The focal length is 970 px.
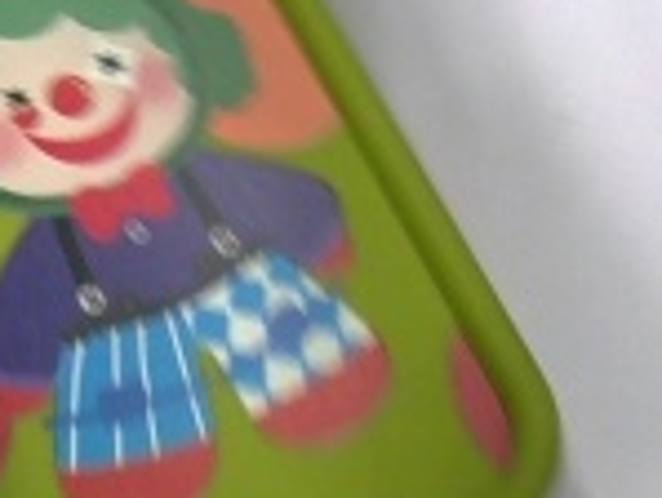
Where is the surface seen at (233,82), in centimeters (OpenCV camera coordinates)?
(-1.3, -2.2, 13.0)

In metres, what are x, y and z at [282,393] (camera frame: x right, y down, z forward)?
(-0.006, 0.017, 0.116)

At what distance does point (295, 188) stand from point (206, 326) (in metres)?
0.022

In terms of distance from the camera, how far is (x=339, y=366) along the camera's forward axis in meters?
0.119

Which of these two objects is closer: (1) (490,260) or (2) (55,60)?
(2) (55,60)

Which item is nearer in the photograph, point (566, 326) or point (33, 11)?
point (33, 11)

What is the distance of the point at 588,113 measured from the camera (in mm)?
234

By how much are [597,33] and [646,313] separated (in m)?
0.069

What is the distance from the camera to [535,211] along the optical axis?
0.728 ft

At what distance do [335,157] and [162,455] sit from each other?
45 mm

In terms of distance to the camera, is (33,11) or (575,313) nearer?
(33,11)

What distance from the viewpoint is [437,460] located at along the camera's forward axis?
4.63 inches

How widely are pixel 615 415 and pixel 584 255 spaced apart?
0.035 metres

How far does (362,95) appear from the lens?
131mm

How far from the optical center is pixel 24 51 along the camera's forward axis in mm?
125

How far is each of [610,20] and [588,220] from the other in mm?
52

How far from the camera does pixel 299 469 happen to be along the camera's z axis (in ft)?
0.373

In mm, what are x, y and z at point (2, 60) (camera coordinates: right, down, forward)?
(-43, -25, 124)

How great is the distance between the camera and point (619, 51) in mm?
242

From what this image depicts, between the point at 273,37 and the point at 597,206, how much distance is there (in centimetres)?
11.3

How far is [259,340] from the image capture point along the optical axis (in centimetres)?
11.8
